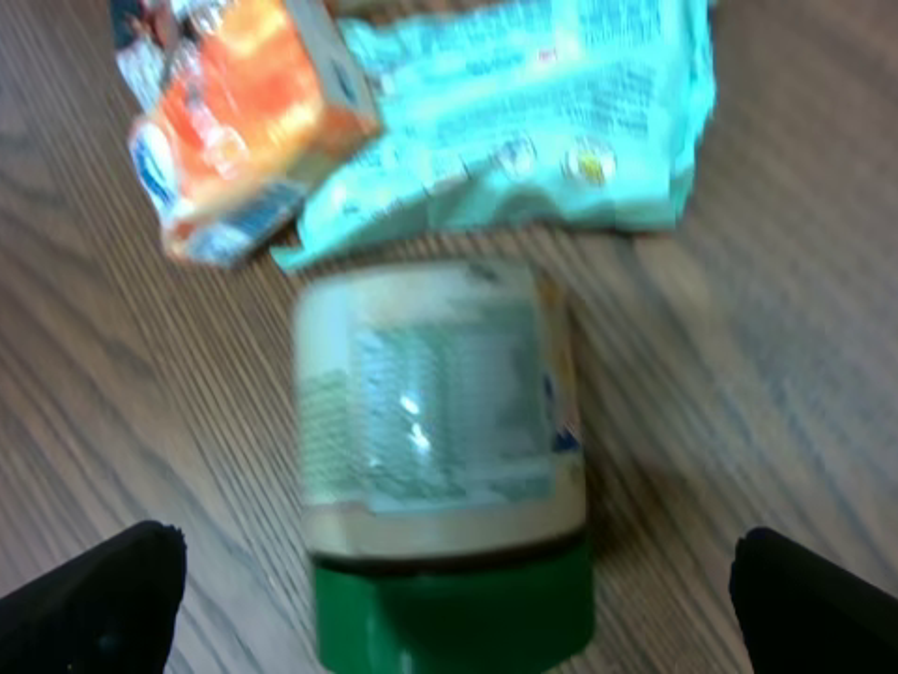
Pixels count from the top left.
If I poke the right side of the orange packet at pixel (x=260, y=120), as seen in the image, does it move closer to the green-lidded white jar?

No.

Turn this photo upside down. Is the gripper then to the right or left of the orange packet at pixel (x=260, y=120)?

Left.

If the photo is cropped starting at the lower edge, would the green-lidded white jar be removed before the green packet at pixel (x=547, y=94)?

Yes.

